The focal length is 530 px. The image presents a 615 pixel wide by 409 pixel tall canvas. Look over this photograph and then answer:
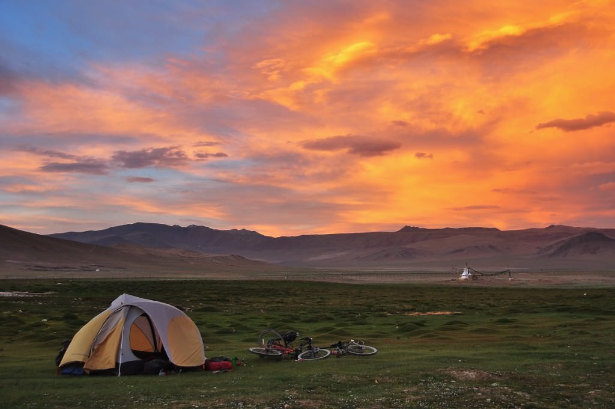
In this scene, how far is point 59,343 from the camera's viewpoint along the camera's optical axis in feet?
80.1

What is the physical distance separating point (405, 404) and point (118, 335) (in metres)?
10.2

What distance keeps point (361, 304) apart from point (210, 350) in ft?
104

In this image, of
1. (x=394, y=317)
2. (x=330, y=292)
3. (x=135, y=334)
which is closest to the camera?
(x=135, y=334)

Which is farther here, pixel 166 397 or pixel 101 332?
pixel 101 332

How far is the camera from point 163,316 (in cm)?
1842

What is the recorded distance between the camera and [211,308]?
1842 inches

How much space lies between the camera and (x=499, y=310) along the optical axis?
141ft

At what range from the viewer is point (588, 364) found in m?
17.1

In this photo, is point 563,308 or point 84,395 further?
point 563,308

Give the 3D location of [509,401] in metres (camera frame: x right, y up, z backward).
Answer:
(4.82, -4.69, -12.73)

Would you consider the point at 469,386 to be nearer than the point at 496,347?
Yes

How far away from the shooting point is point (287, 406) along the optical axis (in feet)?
40.6

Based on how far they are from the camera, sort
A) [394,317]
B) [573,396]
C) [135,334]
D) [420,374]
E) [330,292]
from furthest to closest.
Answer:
[330,292]
[394,317]
[135,334]
[420,374]
[573,396]

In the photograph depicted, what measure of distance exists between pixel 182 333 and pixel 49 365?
15.6ft

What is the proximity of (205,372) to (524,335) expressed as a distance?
52.5 ft

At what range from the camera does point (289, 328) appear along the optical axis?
1232 inches

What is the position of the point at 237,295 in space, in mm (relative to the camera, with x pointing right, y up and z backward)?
(-8802, -11446, -67125)

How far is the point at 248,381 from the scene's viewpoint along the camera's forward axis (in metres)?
15.5

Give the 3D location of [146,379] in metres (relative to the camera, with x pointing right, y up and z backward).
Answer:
(-4.93, -5.35, -16.31)

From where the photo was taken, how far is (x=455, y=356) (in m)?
18.6

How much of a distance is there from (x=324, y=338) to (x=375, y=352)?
23.3 feet

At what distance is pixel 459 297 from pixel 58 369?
52.1 m
